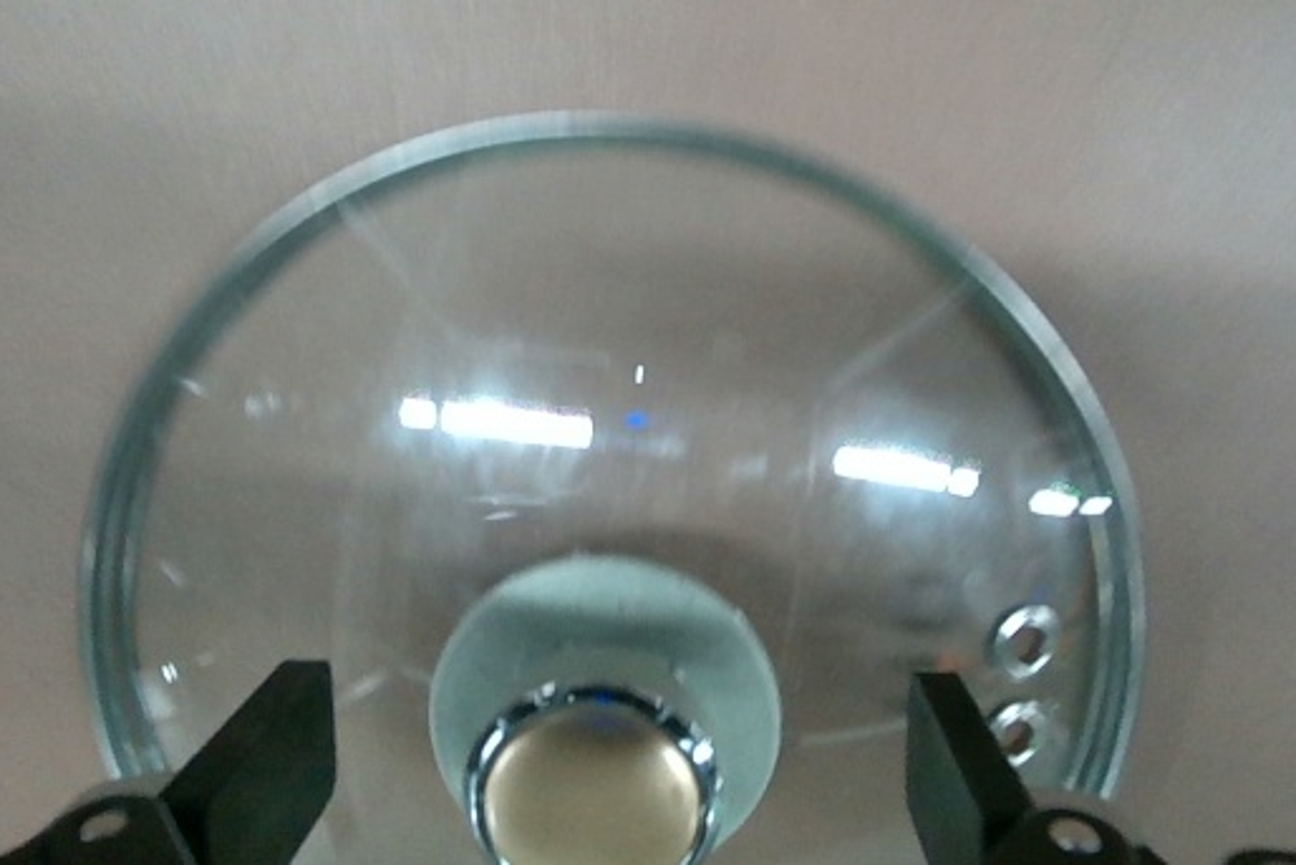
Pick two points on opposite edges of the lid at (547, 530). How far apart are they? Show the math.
Physical span ≈ 24.0 cm
Edge pixels: (89, 530), (1133, 530)
Span in pixels = 1133 − 89 = 1044 px
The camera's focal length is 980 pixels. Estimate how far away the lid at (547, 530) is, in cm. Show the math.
Distance = focal length × physical span ÷ span in pixels = 980 × 24.0 ÷ 1044 = 22.5 cm
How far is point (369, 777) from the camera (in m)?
0.235
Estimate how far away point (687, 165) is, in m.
0.210
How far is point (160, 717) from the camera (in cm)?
23.2
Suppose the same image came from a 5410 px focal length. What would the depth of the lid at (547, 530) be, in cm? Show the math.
Distance = focal length × physical span ÷ span in pixels = 5410 × 24.0 ÷ 1044 = 124.4 cm
